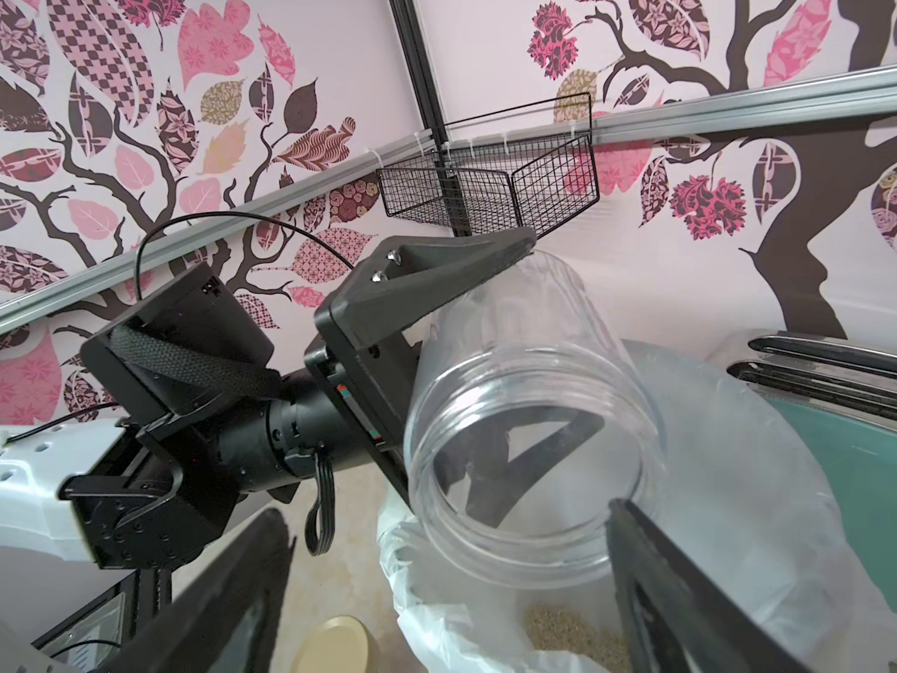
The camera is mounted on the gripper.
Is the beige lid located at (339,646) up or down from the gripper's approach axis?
down
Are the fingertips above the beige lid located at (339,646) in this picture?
yes
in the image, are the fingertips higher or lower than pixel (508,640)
higher
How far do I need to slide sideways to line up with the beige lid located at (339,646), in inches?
4.1 in to the left
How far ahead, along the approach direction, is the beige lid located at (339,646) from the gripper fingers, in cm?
14.1 cm
